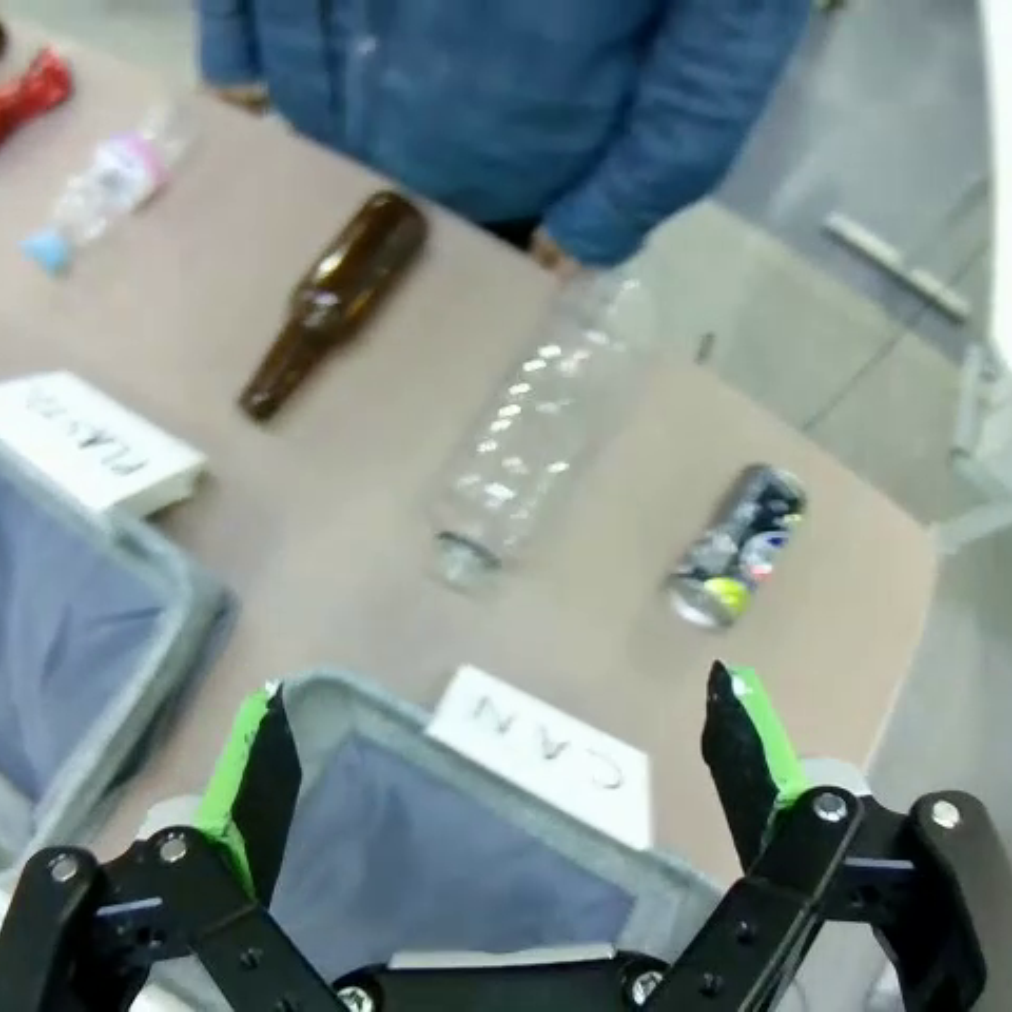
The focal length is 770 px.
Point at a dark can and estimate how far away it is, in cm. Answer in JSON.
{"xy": [741, 545], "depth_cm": 48.1}
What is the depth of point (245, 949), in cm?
7.9
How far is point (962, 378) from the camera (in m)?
1.72
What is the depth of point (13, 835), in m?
0.39
